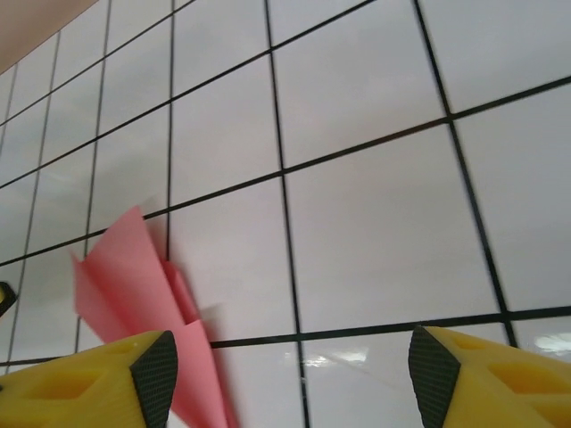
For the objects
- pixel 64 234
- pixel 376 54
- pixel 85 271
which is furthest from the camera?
pixel 64 234

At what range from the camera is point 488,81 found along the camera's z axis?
0.583ft

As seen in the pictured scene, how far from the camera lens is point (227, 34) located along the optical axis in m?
0.286

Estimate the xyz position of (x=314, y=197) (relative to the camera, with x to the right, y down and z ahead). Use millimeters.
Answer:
(17, -12, 209)

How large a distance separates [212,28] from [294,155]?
156 millimetres

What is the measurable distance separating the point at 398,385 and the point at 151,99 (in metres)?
0.294

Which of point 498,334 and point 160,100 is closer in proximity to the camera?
point 498,334

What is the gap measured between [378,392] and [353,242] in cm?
7.4

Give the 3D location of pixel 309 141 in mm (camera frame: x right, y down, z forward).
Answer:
(15, -48, 221)

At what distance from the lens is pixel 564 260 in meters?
0.145

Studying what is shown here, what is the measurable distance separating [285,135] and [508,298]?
15.5 centimetres

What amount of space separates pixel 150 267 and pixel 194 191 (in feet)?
0.214

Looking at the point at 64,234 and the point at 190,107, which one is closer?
the point at 190,107

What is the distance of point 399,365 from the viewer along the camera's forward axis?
0.543 feet

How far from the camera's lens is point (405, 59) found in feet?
0.668

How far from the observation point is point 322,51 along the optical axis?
234 millimetres

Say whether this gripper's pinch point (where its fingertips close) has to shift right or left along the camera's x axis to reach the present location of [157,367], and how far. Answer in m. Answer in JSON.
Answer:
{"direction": "left", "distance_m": 0.032}

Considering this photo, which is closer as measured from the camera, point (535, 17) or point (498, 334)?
point (498, 334)

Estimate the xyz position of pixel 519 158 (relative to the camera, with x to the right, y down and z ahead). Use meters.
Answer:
(0.109, -0.028, 0.163)

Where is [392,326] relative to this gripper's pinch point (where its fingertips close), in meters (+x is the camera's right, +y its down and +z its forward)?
(0.050, 0.019, 0.078)

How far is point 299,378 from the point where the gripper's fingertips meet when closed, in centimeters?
10.7

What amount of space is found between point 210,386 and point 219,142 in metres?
0.164

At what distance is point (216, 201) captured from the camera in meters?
0.246

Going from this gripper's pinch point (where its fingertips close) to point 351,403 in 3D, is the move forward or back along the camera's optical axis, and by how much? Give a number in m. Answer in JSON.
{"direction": "forward", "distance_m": 0.078}

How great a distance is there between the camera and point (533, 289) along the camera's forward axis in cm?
14.8

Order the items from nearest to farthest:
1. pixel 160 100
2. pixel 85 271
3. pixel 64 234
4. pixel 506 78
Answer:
1. pixel 506 78
2. pixel 85 271
3. pixel 160 100
4. pixel 64 234

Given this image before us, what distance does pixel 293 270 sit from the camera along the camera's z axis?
0.671 feet
